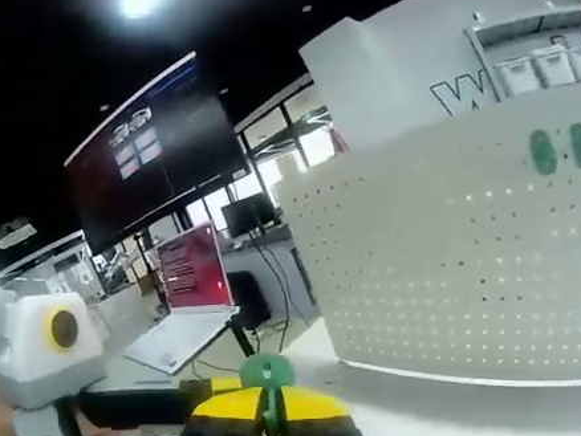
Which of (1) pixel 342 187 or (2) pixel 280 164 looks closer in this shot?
(1) pixel 342 187

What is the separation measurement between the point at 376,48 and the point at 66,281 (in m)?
6.167

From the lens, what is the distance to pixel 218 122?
0.597 meters

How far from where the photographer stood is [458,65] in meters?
1.964

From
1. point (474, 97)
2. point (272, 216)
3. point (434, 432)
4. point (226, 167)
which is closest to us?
point (434, 432)

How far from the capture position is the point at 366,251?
1.270 ft

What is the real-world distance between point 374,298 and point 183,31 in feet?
8.152

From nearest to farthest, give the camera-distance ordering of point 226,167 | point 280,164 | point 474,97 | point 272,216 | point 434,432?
point 434,432 < point 226,167 < point 474,97 < point 272,216 < point 280,164

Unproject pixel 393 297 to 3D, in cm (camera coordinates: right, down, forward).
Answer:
(15.2, 11.1, 37.8)

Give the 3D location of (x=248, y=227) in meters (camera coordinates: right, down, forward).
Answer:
(-0.457, 0.100, 3.066)

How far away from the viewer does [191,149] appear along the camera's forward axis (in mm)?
619

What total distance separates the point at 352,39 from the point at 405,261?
285.3cm

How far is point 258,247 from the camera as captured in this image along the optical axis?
2589 mm

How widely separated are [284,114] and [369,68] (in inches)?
75.13

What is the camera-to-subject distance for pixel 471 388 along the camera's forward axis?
0.974ft

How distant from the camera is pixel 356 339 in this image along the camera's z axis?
0.454m

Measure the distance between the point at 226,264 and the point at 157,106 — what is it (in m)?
2.413

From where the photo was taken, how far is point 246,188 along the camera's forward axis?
17.178ft

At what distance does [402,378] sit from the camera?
0.392 m

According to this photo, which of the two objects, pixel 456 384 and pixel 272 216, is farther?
pixel 272 216

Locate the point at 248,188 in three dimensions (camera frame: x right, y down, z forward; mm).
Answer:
(-770, -553, 5198)

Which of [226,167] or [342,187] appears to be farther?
[226,167]

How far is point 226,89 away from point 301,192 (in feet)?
11.148
